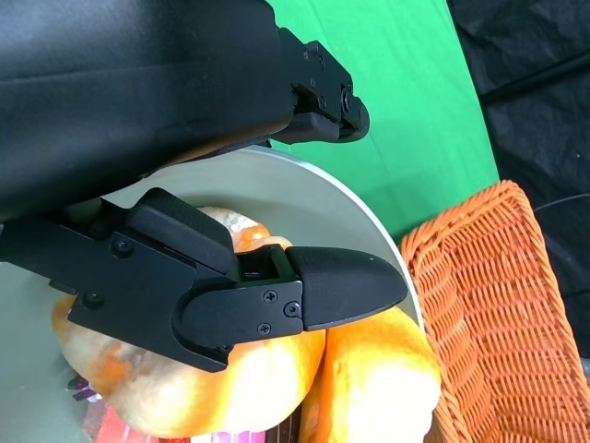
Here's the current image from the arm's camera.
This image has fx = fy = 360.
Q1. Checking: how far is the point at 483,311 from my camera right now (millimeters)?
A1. In this image, the depth of the point at 483,311 is roughly 351 millimeters.

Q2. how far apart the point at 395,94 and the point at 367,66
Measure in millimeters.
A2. The distance of the point at 395,94 from the point at 367,66 is about 41 millimeters.

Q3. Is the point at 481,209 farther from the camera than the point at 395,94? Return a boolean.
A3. false

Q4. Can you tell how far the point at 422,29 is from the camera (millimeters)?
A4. The point at 422,29 is at a depth of 404 millimeters.

